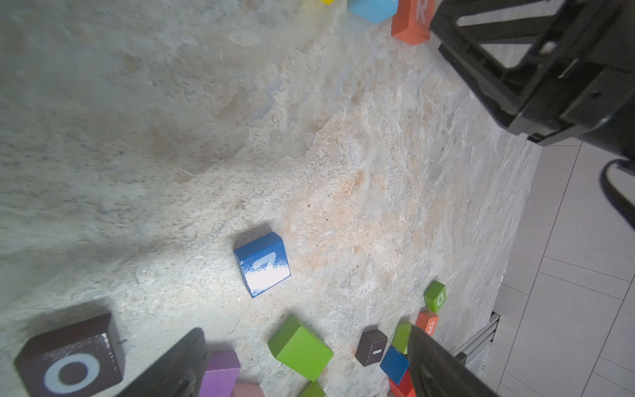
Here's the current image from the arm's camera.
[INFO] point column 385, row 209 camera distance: 22.0 cm
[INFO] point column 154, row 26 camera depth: 9.7 cm
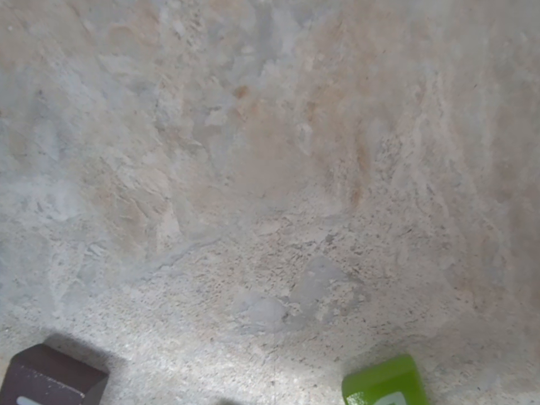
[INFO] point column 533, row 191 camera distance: 13.1 cm
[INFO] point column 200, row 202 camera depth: 15.6 cm
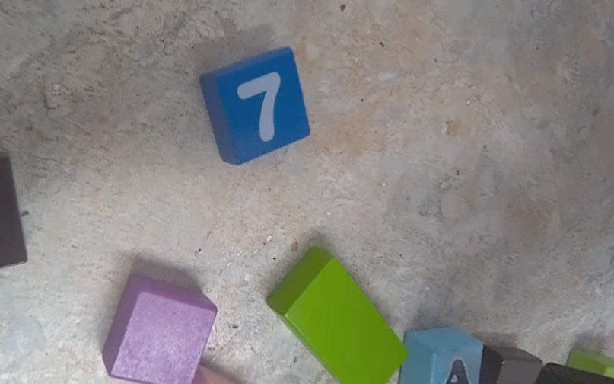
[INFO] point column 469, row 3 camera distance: 22.2 cm
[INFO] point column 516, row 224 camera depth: 26.1 cm
